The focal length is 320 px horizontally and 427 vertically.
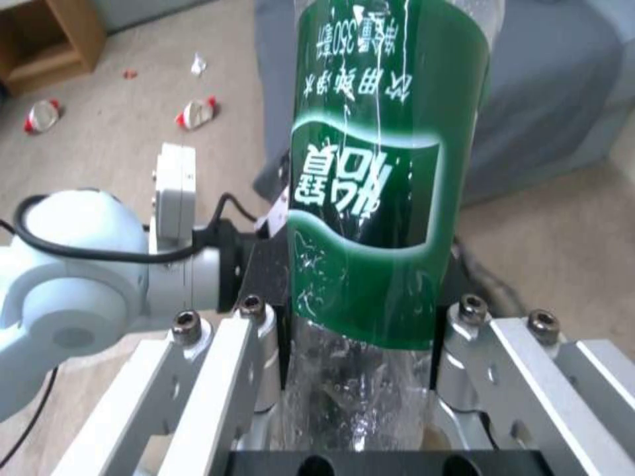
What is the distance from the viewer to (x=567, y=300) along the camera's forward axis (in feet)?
2.249

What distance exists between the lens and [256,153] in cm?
104.9

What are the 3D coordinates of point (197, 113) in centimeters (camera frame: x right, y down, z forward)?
(-44.2, -33.8, 116.1)

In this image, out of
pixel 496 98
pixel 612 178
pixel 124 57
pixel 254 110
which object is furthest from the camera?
pixel 124 57

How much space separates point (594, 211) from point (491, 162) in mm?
320

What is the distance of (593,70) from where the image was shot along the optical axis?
60.2cm

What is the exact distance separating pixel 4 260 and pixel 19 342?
0.056 metres

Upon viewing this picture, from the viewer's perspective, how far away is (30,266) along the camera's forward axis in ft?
0.924

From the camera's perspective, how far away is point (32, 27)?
165.4 cm

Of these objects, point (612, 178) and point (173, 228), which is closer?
point (173, 228)

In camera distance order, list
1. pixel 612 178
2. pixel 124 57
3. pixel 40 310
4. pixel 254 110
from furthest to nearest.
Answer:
pixel 124 57, pixel 254 110, pixel 612 178, pixel 40 310

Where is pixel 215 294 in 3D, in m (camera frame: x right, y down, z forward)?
(-0.118, 0.047, 0.362)

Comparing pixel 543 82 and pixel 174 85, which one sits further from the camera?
pixel 174 85

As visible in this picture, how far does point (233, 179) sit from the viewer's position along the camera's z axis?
3.310ft

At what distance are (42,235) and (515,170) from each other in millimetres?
810

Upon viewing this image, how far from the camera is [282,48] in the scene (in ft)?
2.410

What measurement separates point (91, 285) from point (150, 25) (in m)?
1.795

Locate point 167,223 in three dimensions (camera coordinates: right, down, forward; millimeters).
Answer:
(-156, -12, 329)

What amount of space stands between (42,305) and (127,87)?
1403mm

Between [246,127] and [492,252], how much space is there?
0.817m

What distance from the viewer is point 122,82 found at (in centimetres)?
146.2

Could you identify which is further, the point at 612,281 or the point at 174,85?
the point at 174,85

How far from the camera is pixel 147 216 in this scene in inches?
39.49
